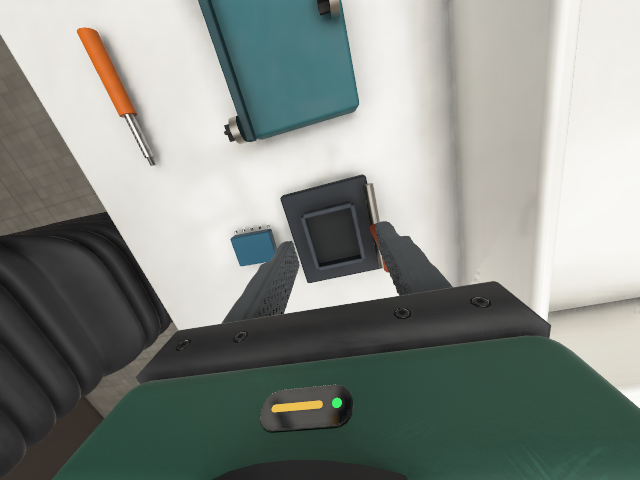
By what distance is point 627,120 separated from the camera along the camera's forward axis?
0.802 feet

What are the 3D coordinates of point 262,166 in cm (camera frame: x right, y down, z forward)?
(-7.3, -9.4, 28.8)

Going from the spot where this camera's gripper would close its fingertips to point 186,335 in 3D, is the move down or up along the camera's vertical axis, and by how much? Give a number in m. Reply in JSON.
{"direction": "down", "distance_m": 0.029}

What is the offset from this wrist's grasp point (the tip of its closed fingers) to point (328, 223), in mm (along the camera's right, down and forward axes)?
(-2, -25, 104)

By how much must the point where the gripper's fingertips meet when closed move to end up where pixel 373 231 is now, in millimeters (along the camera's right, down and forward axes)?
(49, -14, 76)

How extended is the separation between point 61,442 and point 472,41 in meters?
2.892

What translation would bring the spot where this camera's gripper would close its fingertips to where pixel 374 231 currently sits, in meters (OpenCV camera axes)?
(0.049, -0.014, 0.072)

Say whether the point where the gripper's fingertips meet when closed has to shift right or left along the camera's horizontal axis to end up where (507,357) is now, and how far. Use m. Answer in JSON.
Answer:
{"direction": "right", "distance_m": 0.025}

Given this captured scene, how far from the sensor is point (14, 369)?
311mm

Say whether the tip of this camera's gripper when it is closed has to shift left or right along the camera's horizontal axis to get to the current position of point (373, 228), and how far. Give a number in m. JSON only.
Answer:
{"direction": "right", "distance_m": 0.050}

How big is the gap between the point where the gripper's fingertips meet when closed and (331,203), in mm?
110

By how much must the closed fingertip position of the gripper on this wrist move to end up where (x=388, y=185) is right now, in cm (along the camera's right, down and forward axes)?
(7.5, -7.4, 10.5)

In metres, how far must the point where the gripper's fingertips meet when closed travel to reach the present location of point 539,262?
0.170

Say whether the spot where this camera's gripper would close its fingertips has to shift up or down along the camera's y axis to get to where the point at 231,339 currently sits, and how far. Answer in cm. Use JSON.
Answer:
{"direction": "down", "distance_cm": 2.7}

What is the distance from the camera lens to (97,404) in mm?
1800

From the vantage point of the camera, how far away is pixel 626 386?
236 millimetres

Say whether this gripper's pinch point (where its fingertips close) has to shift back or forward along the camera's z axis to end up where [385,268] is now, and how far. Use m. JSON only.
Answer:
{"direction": "forward", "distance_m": 0.038}

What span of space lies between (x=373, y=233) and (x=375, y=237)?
0.042 ft

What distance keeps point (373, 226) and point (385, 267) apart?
6.4 centimetres

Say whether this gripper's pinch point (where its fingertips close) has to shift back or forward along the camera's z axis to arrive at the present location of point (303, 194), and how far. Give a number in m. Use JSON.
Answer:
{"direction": "forward", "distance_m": 0.096}
